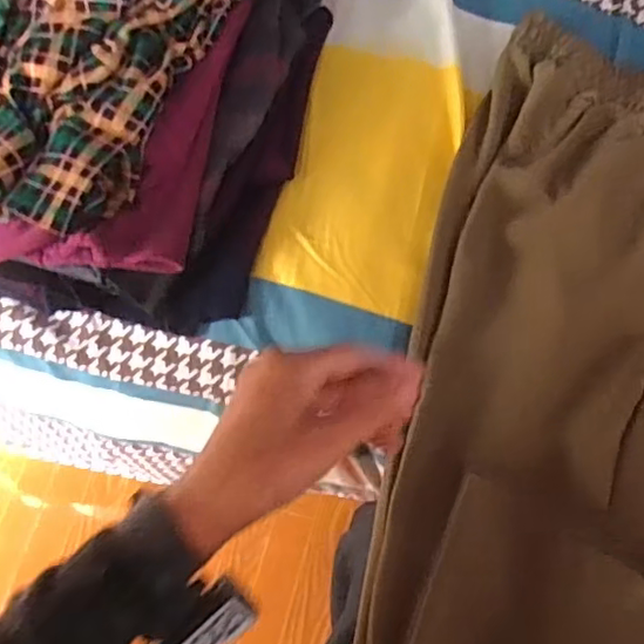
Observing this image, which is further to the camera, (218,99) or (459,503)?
(218,99)

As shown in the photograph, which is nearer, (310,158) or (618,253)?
(618,253)

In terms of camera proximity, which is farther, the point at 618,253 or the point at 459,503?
the point at 618,253

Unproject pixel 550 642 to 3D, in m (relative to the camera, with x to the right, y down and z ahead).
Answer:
(0.151, 0.210, 0.414)

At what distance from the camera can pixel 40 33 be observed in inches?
21.90

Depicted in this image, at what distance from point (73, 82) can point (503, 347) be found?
14.58 inches

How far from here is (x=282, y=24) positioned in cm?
60.2

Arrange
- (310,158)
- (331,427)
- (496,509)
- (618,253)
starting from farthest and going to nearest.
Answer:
(310,158)
(618,253)
(496,509)
(331,427)

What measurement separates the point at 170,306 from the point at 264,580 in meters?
0.578

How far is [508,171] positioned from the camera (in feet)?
1.872

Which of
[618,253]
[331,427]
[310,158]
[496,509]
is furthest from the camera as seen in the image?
[310,158]

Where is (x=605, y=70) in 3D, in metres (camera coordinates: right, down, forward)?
(0.244, -0.209, 0.598)

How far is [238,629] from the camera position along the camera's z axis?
13.86 inches

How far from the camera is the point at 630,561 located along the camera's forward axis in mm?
424

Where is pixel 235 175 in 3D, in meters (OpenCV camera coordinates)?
(-0.064, -0.109, 0.558)

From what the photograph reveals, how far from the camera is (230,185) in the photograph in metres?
0.556

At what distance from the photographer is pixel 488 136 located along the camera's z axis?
0.582m

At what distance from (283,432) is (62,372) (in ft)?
1.064

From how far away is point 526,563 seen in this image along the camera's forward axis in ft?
1.431

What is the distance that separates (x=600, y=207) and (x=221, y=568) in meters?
0.716

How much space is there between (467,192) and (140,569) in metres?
0.389

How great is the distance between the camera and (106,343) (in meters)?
0.586

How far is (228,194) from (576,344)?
0.292 m
